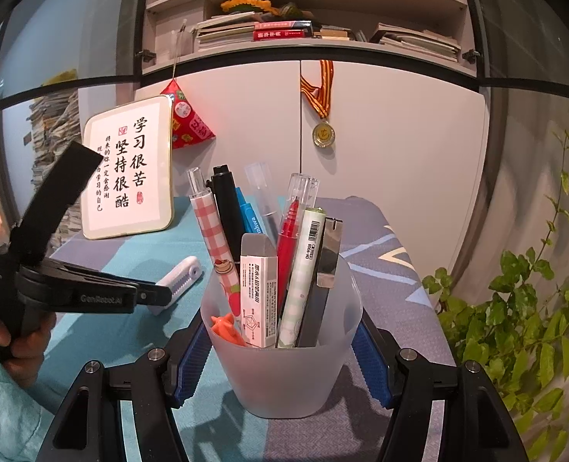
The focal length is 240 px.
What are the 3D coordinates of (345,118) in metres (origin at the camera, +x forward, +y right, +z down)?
(0.533, 0.150, -0.281)

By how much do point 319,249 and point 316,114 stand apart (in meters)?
0.527

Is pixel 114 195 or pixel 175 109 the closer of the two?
pixel 114 195

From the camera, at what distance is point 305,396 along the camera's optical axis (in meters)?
0.100

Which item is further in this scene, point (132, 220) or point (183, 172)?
point (183, 172)

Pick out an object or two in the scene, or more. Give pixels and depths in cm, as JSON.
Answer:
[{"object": "frosted cup", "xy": [284, 371], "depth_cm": 8.5}]

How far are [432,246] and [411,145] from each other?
0.322 m

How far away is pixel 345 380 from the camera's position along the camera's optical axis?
14.5cm

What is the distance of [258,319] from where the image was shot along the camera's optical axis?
10.3 centimetres

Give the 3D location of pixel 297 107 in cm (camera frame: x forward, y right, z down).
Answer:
(53.9, 3.2, -31.0)

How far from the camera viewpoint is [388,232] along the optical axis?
333mm

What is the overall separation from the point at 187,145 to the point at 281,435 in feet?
2.125

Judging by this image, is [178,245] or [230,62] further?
[230,62]

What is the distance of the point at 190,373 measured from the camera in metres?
0.073

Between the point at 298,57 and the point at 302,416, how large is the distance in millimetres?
673

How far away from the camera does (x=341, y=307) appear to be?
11.7cm

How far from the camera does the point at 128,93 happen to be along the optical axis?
0.540 meters

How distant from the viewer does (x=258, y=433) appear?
10.9 centimetres
